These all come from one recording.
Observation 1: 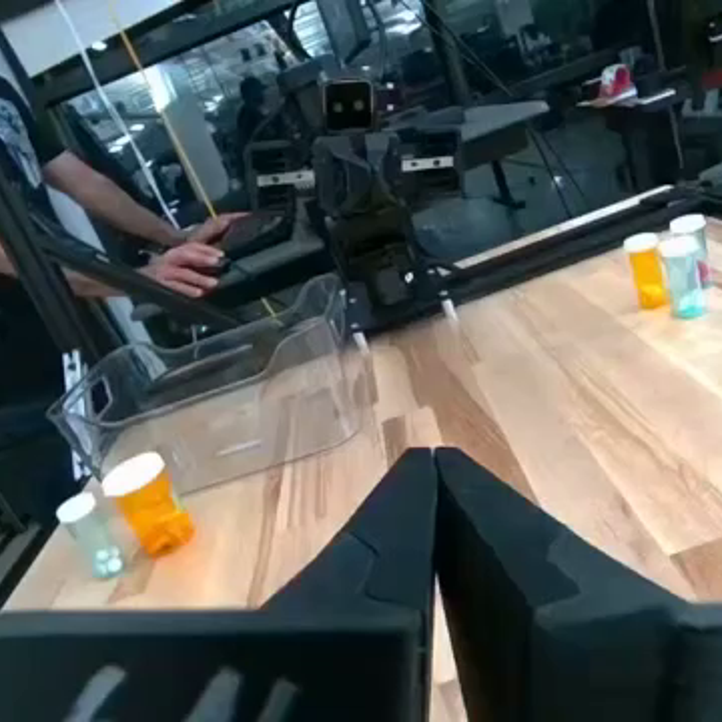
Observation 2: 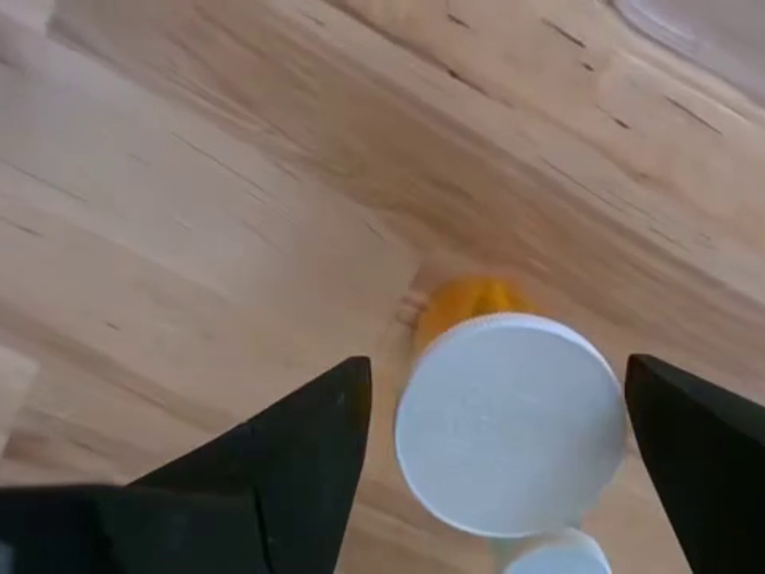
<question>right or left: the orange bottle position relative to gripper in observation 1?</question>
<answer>Left.</answer>
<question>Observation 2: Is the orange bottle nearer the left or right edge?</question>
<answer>Right.</answer>
